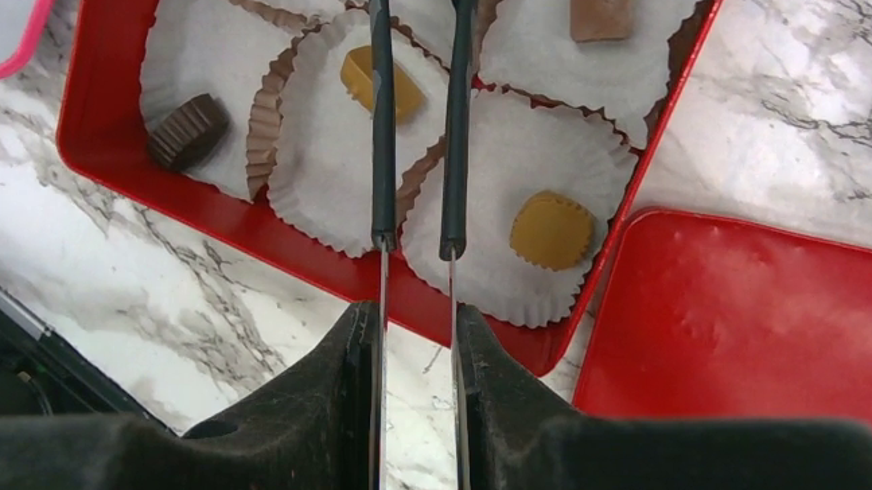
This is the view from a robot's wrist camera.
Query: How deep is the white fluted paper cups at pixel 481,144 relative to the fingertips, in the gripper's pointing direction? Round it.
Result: 4 inches
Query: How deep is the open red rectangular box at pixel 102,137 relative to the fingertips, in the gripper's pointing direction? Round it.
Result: 4 inches
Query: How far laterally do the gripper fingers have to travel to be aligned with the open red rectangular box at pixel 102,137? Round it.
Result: 5 inches left
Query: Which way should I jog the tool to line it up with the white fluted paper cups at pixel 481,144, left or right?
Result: right
